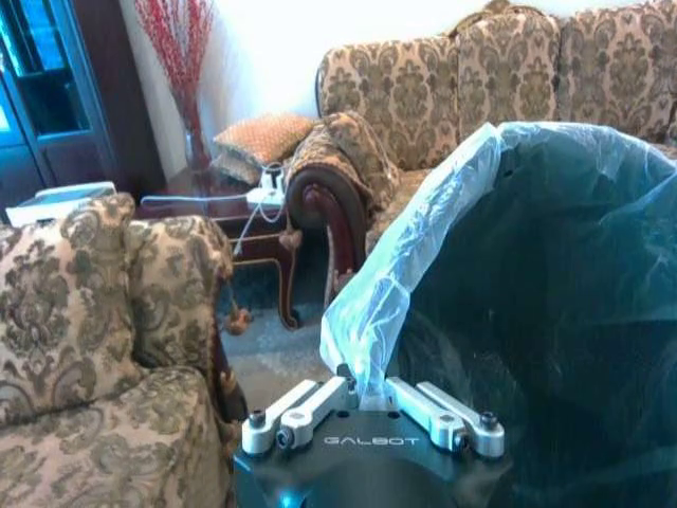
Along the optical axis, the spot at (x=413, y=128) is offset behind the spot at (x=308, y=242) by 0.29 metres.
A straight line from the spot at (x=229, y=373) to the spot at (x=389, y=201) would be 0.83 metres long.
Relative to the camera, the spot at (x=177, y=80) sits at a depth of 1.91 metres.
